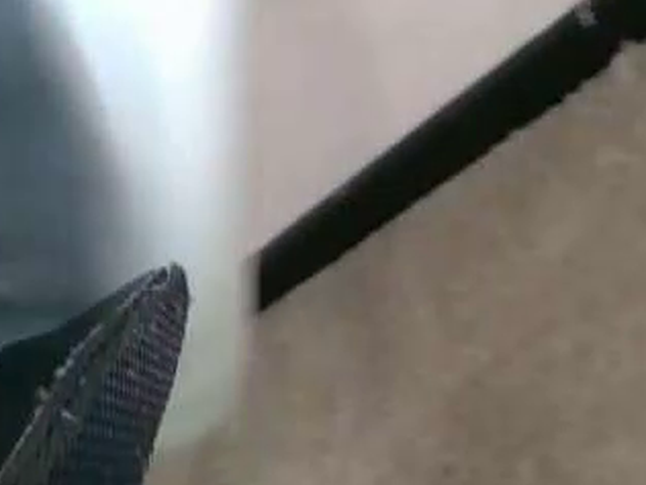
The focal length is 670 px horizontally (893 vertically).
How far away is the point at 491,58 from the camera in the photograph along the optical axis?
1.667 feet

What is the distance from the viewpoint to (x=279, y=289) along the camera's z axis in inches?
26.16

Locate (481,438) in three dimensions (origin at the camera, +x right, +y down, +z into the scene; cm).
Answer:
(11.2, 10.4, 45.6)

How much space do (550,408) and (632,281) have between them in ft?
0.273

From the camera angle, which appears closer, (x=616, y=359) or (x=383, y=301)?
(x=616, y=359)

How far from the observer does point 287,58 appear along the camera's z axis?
20.17 inches

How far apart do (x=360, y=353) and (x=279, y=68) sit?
189 millimetres

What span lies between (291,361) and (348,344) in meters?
0.069

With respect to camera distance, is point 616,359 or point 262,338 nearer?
point 616,359

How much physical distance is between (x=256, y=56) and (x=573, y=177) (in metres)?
0.248

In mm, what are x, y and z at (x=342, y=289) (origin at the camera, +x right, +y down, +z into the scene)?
(19, 33, 613)

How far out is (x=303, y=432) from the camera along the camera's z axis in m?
0.577

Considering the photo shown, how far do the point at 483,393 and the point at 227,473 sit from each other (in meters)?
0.270

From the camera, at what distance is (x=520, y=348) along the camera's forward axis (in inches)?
18.19

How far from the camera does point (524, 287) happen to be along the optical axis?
1.568 ft

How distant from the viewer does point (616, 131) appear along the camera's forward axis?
47.1cm

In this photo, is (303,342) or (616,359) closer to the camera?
(616,359)

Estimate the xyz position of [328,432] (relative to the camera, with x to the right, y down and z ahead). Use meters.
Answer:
(0.005, 0.120, 0.558)

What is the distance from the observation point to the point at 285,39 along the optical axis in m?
0.504

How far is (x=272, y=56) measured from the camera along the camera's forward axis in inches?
20.17

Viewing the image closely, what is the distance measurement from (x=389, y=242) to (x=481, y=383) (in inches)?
6.03
